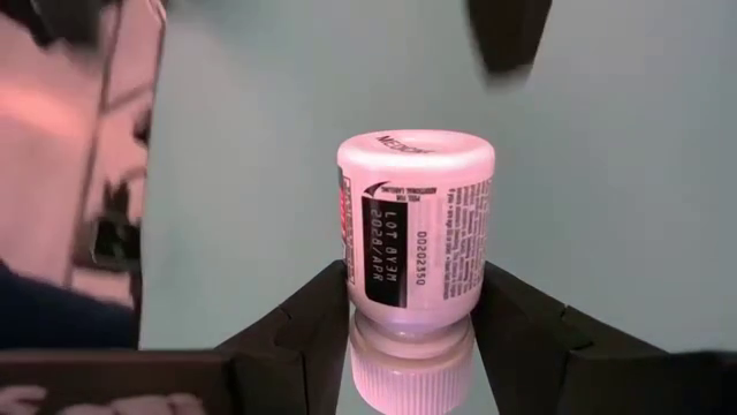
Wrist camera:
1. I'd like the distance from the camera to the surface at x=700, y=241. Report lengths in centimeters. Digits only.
18.0
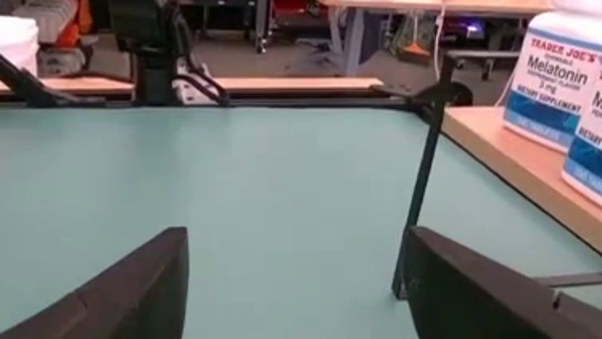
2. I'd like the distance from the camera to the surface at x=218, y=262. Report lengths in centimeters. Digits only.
40.1
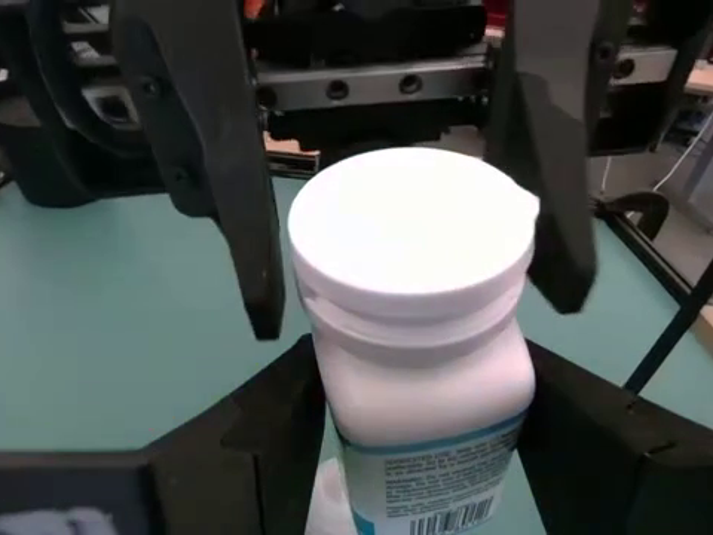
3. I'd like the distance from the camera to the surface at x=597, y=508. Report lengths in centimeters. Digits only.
6.6
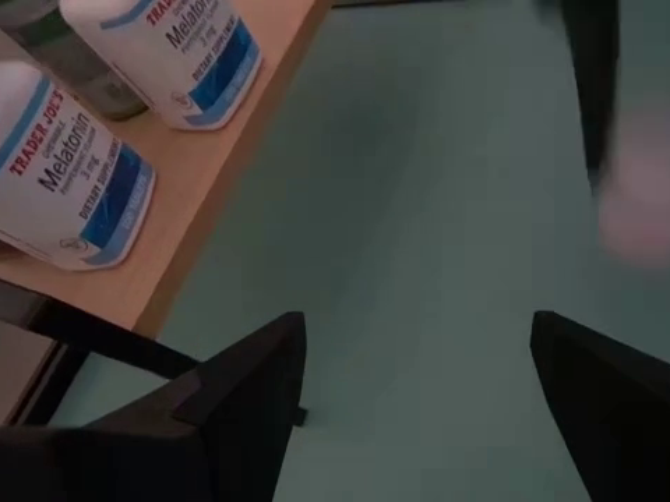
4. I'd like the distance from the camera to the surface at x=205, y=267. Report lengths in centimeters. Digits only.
36.9
